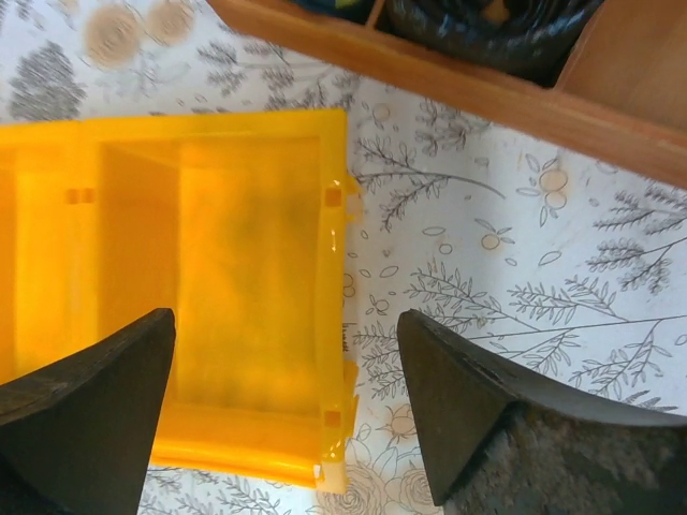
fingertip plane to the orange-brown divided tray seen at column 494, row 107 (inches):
4
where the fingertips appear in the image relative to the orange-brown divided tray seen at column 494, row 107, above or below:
below
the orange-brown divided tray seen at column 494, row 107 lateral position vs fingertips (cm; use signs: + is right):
10
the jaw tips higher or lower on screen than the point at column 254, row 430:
higher
